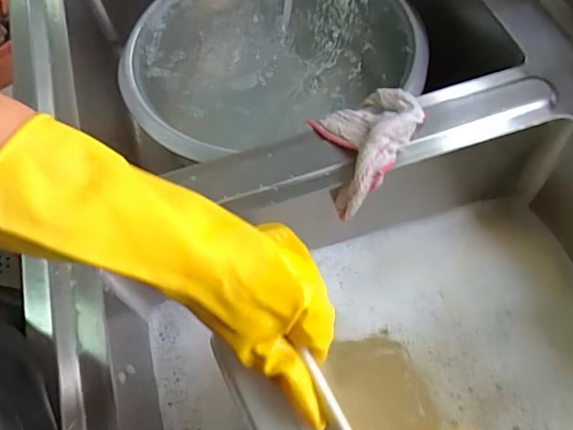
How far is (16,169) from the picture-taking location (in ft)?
0.85

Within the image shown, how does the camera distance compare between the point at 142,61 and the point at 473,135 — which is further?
the point at 142,61

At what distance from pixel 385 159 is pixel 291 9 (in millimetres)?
363

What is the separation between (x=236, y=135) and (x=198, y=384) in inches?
11.75

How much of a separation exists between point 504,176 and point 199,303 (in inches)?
17.53

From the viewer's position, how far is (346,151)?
50.6 centimetres

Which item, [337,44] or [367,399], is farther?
[337,44]

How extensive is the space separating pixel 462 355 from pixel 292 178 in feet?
0.92

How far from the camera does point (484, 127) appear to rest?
506 mm

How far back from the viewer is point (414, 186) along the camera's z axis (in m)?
0.62

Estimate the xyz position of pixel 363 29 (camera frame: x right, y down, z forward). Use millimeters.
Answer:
(110, -264, 704)

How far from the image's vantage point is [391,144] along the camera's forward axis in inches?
18.60

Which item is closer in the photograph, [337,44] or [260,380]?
[260,380]

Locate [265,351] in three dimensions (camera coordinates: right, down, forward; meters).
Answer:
(-0.013, 0.084, 0.306)

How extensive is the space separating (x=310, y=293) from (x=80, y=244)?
0.14 meters

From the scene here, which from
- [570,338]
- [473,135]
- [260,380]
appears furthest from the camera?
[570,338]

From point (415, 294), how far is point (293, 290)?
339 millimetres

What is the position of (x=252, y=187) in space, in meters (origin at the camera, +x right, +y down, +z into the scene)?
(-0.034, -0.027, 0.491)

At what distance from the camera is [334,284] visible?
602 mm

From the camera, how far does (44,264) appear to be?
46.4 centimetres

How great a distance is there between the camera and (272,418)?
1.074 feet

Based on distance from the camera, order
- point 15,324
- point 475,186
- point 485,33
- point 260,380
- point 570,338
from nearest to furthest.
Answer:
point 260,380
point 15,324
point 570,338
point 475,186
point 485,33

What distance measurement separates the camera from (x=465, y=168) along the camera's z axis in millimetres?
605
